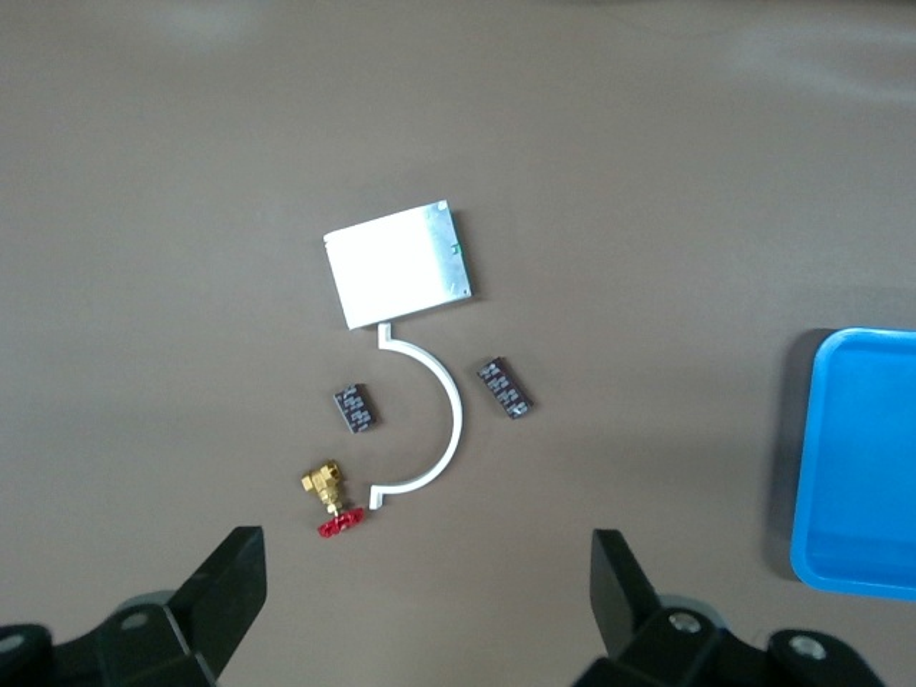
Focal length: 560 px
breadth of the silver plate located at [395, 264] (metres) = 0.130
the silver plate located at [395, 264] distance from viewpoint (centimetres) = 55.6
